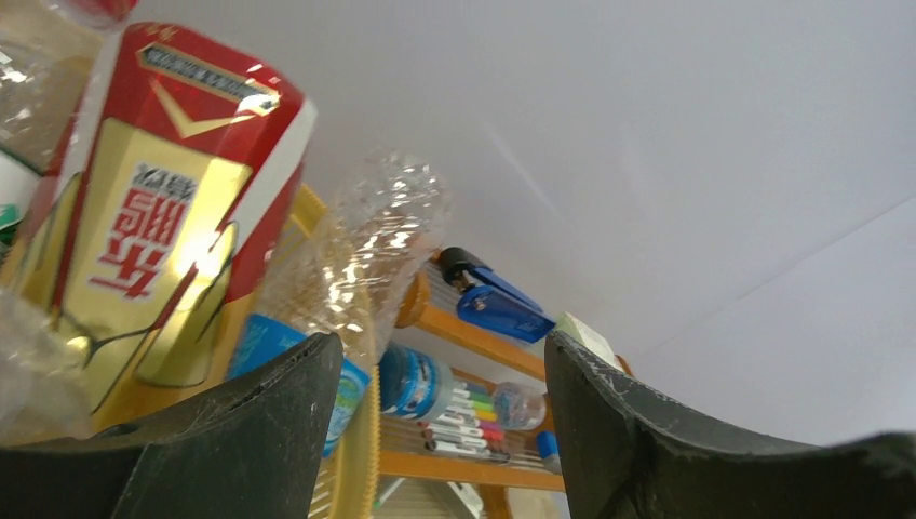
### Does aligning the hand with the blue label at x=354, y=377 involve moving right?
nope

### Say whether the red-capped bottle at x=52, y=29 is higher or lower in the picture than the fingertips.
higher

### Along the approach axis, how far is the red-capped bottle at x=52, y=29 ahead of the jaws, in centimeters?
about 8.1 cm

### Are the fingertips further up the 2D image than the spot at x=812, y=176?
nope

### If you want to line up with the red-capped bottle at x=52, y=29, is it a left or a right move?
left

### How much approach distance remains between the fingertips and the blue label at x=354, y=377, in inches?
about 0.7 in

